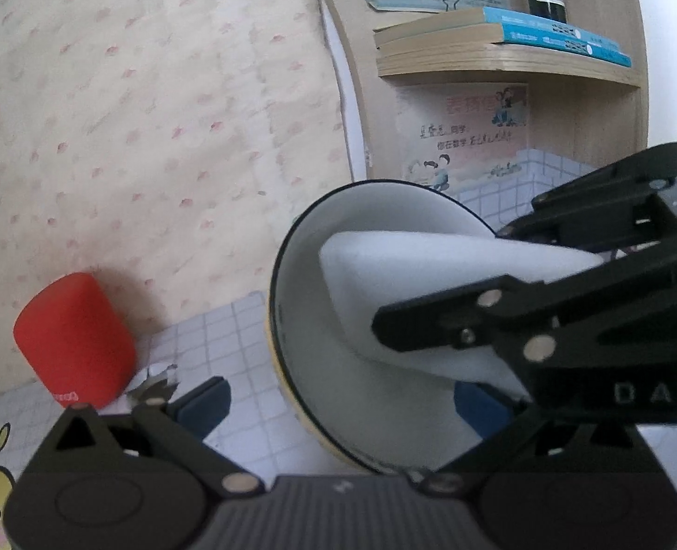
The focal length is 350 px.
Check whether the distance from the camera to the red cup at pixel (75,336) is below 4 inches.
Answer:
No
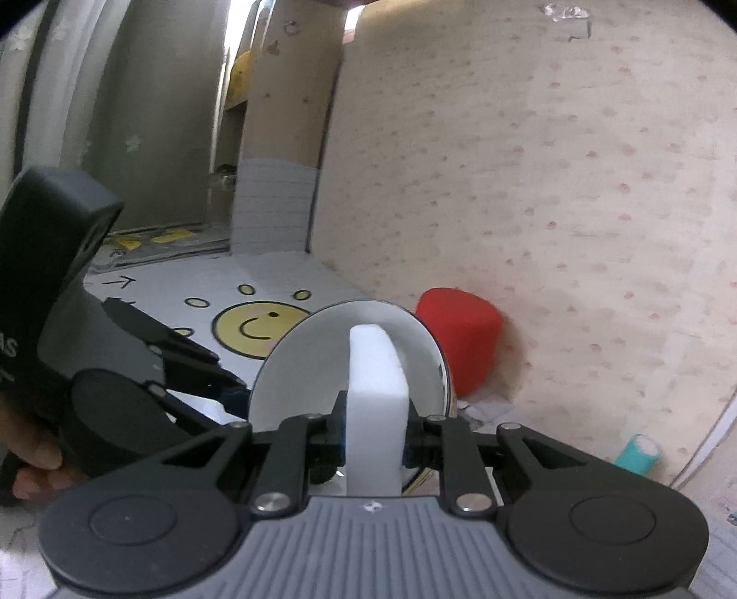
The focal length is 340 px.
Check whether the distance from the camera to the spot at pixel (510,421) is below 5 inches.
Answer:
No
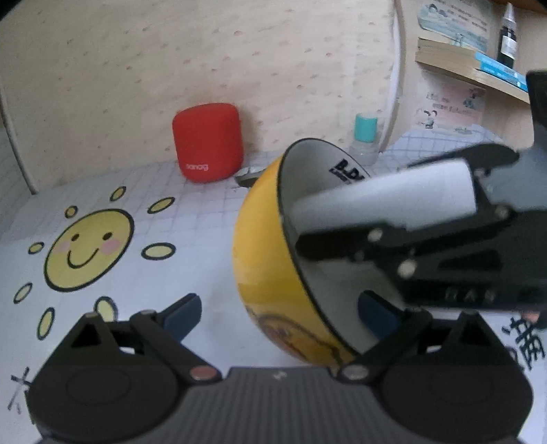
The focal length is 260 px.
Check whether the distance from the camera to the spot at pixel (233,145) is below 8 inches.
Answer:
No
